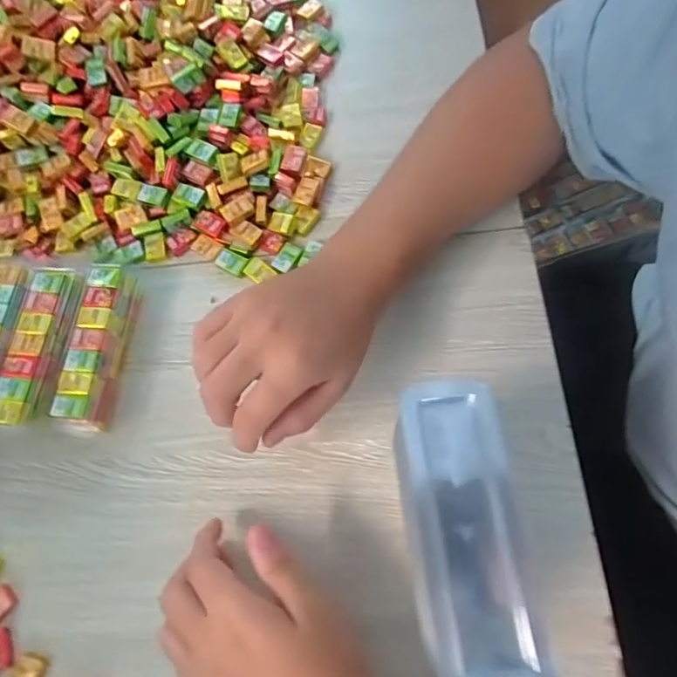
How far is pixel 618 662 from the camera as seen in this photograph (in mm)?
307

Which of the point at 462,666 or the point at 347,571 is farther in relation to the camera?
the point at 347,571

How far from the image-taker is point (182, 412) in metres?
0.395

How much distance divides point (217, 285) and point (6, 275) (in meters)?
0.166

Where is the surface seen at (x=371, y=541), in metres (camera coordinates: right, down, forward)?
(0.022, 0.139, 0.349)

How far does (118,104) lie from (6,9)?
6.34 inches

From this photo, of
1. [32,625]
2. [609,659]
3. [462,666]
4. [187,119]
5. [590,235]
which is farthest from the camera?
[590,235]

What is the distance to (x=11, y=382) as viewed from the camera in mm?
375

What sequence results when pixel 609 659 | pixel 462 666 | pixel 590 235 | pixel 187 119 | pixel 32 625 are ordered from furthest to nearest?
pixel 590 235 > pixel 187 119 > pixel 32 625 > pixel 609 659 > pixel 462 666

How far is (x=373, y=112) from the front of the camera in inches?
19.10

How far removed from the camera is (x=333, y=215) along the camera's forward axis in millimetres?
441

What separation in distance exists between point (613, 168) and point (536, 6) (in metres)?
1.384

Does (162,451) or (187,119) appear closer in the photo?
(162,451)

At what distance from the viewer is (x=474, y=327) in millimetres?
392

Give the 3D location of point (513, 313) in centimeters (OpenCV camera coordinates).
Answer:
(13.4, -1.9, 39.0)

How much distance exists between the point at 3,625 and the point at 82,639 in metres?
0.059

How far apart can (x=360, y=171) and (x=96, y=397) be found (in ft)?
0.948

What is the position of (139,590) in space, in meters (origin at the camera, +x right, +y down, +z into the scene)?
(-0.140, 0.176, 0.356)

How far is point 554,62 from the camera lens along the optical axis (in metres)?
0.347

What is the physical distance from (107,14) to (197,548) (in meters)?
0.500

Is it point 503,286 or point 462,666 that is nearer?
point 462,666

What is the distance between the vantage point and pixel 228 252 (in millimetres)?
429

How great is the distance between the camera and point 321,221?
44.0 centimetres
